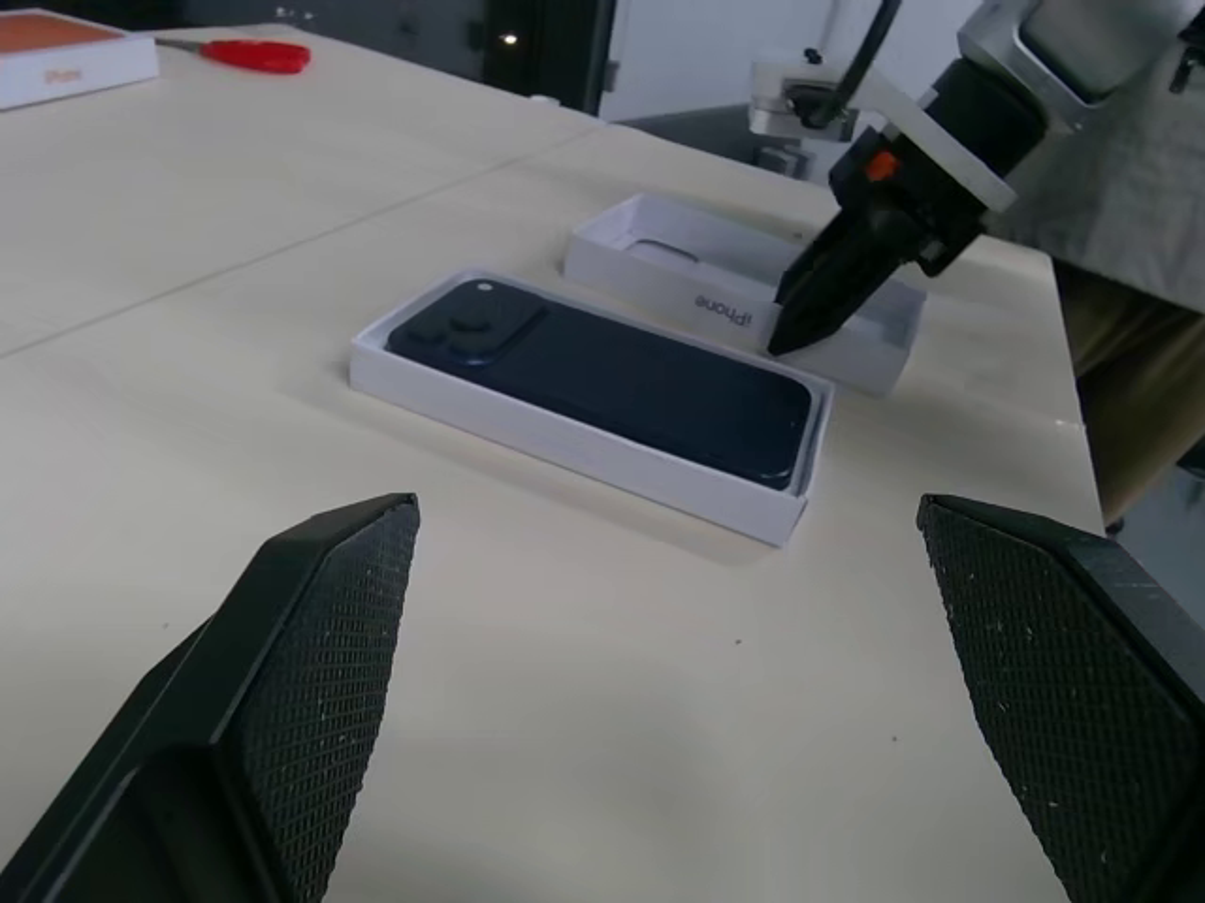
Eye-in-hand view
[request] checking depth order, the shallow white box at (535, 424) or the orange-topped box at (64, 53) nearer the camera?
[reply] The shallow white box
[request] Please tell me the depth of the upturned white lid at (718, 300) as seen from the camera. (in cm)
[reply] 37.1 cm
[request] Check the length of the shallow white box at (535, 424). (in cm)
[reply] 17.0 cm
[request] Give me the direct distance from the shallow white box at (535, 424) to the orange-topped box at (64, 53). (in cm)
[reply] 45.8 cm
